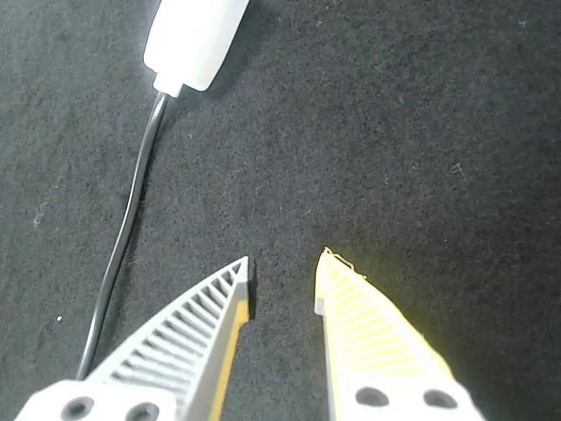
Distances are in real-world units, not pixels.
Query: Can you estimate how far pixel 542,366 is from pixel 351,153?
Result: 93 mm
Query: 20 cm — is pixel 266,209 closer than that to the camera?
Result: yep
